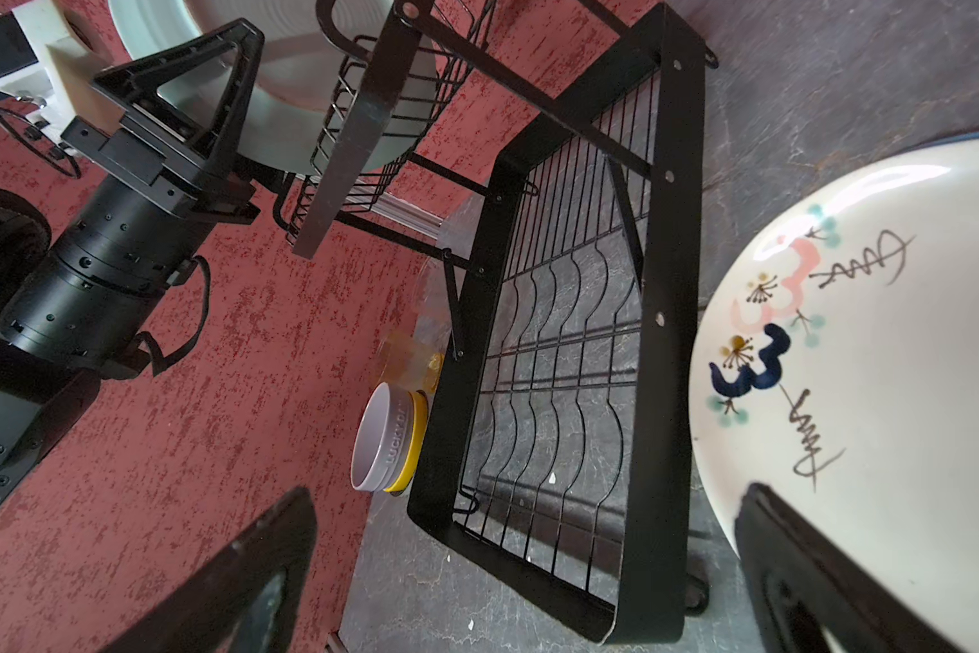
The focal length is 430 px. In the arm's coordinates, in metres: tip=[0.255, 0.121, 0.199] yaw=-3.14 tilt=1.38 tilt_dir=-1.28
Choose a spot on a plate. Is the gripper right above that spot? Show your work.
Plate: at (920, 359)
Going straight down, the gripper lands at: (890, 591)
Gap right in the image ≈ 0.050 m
Gap up in the image ≈ 0.069 m
Image right, in the arm's axes = (cos(yaw), sin(yaw)) = (cos(-3.14), sin(-3.14)) = (-1.000, -0.002)
Image up, in the arm's axes = (-sin(yaw), cos(yaw)) = (0.002, -1.000)
Move = gap right · image right + gap up · image up = 0.050 · (-1.000, -0.002) + 0.069 · (0.002, -1.000) = (-0.050, -0.069) m
Target = tip + move = (0.255, 0.121) + (-0.050, -0.069) = (0.205, 0.052) m
Length of the move = √((-0.050)² + (-0.069)²) = 0.085 m
Lined up (within 0.02 m)? 0.085 ≥ 0.02, so no
